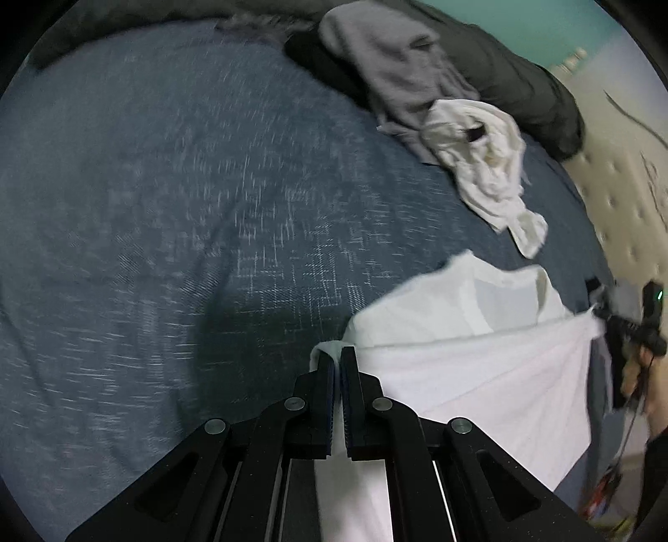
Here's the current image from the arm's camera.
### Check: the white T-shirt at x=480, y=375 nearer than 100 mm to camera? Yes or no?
no

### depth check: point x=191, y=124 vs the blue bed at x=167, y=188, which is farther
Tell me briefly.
Probably point x=191, y=124.

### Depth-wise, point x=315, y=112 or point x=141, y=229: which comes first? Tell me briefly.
Point x=141, y=229, by the look of it.

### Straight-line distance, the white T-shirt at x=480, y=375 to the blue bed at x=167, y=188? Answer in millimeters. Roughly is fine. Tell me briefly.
Roughly 286 mm.

